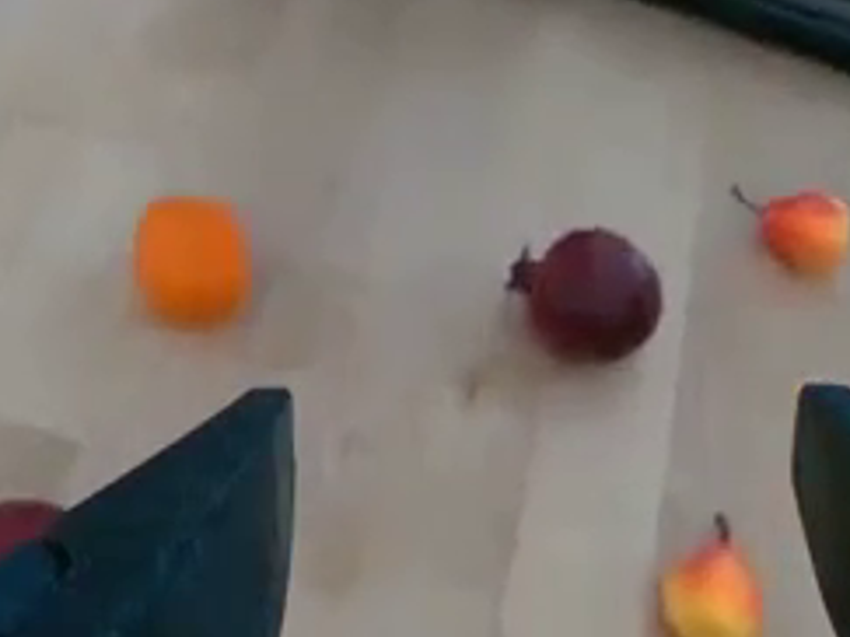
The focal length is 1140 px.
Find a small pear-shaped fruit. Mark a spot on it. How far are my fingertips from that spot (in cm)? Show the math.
Where the fingertips would meet: at (540, 426), depth: about 11.0 cm
Small pear-shaped fruit: at (711, 589), depth: about 34.9 cm
Ahead = object depth - fingertip depth = 34.9 - 11.0 = 23.9 cm
Right of the fingertips: about 7.5 cm
Down from the fingertips: about 9.2 cm
Distance = sqrt(ahead^2 + right^2 + down^2) = sqrt(23.9^2 + 7.5^2 + 9.2^2) = 26.7 cm
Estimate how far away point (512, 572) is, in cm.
36.1
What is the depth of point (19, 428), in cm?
35.2
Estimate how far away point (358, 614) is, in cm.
34.3
